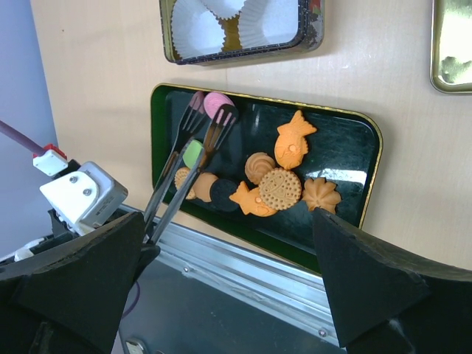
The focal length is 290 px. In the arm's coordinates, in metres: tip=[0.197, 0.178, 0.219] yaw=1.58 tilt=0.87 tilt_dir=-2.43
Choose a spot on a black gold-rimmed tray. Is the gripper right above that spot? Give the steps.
Black gold-rimmed tray: pixel (344, 153)
Going straight down, the gripper lands at: (347, 160)
Error right in the image ≈ -0.004 m
Error up in the image ≈ 0.007 m
Image right, in the arm's axes = (cos(yaw), sin(yaw)) = (cos(1.58), sin(1.58)) = (-0.009, 1.000)
Image up, in the arm's axes = (-sin(yaw), cos(yaw)) = (-1.000, -0.009)
Move = error right × image right + error up × image up = -0.004 × (-0.009, 1.000) + 0.007 × (-1.000, -0.009) = (-0.007, -0.004) m
Goal = tip + move = (0.197, 0.178) + (-0.007, -0.004) = (0.190, 0.174) m
Distance to move = √((-0.007)² + (-0.004)²) = 0.008 m
Lined up (within 0.02 m)? 0.008 < 0.02, so yes
